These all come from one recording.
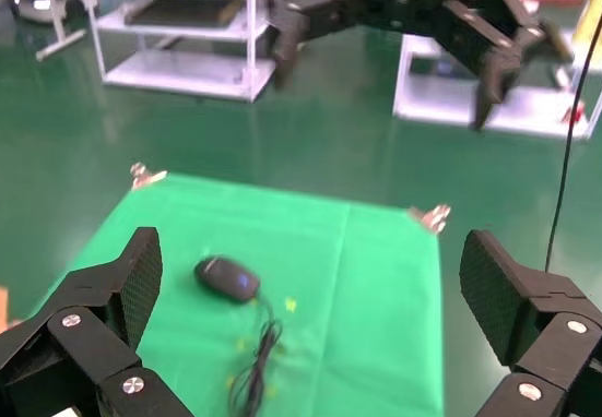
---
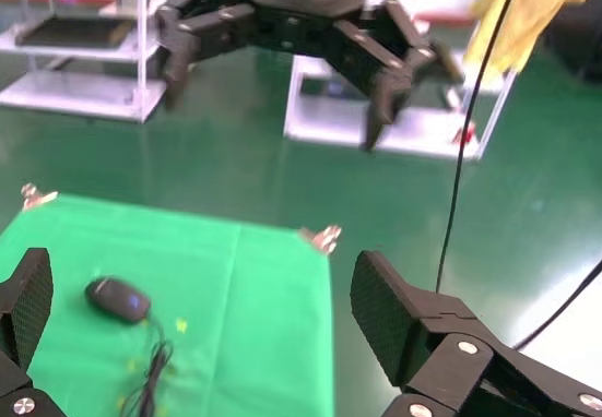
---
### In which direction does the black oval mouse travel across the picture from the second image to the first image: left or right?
right

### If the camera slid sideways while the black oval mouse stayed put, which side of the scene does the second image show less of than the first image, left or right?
left

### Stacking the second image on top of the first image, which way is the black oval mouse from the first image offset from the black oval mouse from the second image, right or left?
right

